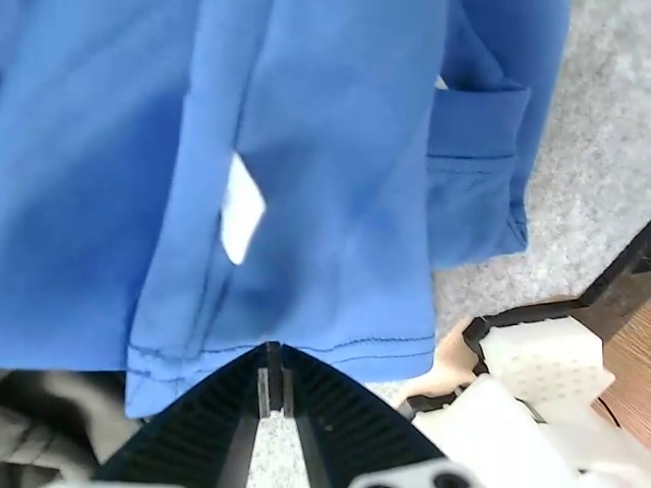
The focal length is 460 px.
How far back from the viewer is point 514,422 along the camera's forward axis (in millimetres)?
208

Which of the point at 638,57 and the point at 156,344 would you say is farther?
the point at 638,57

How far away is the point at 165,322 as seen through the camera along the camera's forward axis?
0.13 metres

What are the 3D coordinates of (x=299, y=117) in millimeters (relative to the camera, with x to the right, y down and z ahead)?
(-4, -32, 119)

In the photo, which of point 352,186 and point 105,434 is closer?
point 352,186

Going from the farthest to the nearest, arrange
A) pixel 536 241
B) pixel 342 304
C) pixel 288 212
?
pixel 536 241 > pixel 342 304 > pixel 288 212

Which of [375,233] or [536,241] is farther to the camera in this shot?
[536,241]

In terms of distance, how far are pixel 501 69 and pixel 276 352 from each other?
0.362 ft

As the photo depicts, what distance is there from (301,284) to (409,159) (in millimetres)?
51

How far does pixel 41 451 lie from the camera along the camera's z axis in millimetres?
149

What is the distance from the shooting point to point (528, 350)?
216 millimetres

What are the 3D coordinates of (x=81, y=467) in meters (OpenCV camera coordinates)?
(-0.077, 0.075, 0.153)

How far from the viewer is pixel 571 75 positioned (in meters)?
0.15

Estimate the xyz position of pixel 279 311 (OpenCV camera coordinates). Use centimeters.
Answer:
(-1.1, 2.3, 14.8)

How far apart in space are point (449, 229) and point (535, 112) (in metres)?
0.05

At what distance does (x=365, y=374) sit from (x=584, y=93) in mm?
126

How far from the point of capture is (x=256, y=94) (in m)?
0.11

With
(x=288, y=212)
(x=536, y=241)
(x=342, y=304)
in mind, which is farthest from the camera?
(x=536, y=241)

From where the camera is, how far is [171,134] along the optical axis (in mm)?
116

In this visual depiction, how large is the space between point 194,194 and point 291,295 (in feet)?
0.15

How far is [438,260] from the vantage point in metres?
0.17

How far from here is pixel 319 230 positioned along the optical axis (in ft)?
0.46

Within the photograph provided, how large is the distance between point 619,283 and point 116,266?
224 millimetres
